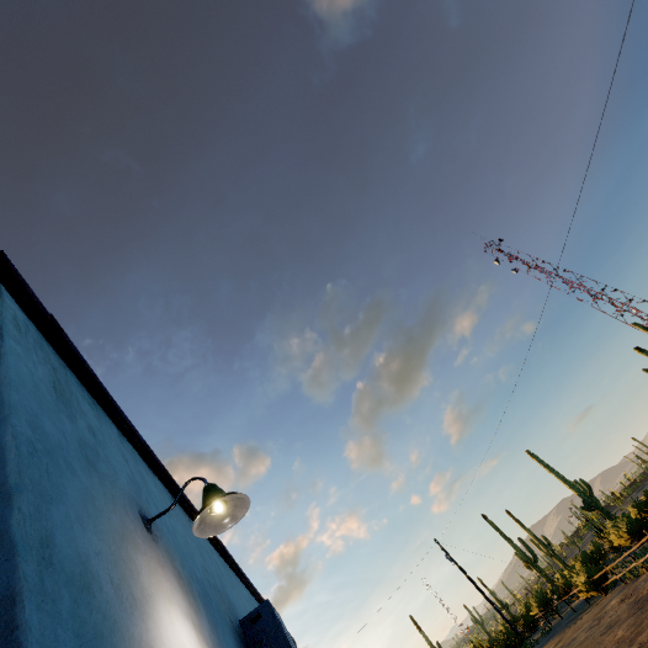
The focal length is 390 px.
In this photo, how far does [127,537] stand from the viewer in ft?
7.58

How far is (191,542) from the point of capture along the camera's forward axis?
426cm

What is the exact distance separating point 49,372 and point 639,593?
18014 millimetres

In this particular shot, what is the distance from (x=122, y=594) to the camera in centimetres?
181

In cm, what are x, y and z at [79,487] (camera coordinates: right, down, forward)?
(-130, 88, 202)

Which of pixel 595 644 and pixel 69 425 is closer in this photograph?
pixel 69 425

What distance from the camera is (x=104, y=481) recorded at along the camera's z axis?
2.47 meters

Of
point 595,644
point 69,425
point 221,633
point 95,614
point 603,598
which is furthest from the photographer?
point 603,598

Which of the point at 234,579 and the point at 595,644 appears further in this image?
the point at 595,644

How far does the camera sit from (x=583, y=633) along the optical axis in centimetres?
1482

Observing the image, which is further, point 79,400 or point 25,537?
point 79,400

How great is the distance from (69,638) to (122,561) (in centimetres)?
87

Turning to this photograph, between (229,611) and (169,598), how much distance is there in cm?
233

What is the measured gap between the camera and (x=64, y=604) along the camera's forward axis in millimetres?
1309

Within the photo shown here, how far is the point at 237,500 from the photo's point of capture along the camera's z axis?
9.83ft

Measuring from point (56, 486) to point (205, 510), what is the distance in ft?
4.28

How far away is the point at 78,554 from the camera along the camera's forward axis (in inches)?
63.0

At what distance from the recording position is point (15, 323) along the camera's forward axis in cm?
248

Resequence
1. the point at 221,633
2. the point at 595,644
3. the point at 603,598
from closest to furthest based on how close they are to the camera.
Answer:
the point at 221,633
the point at 595,644
the point at 603,598

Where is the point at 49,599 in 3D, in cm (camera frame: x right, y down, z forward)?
(-92, 93, 124)

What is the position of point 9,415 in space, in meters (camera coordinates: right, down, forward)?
(-1.40, 0.42, 1.70)

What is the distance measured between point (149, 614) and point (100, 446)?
50.0 inches

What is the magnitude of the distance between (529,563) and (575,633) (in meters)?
22.6
